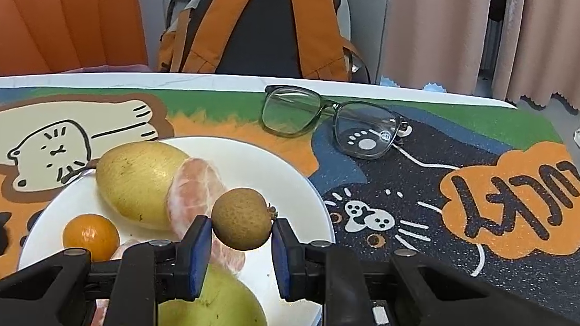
Operator: distance camera the white plate
[A] 11 centimeters
[B] 17 centimeters
[C] 28 centimeters
Robot: C
Operator: How wide does the hand have to open to take the small brown fruit at (x=242, y=217)?
[A] 2 centimeters
[B] 1 centimeter
Robot: A
Operator: Give an estimate of the distance between the small brown fruit at (x=242, y=217) and the white plate at (x=244, y=165).
[A] 15 centimeters
[B] 10 centimeters
Robot: A
Operator: How far back from the lens is the small brown fruit at (x=242, y=217)?
[A] 18 centimeters
[B] 13 centimeters
[C] 7 centimeters
[D] 9 centimeters
Robot: B
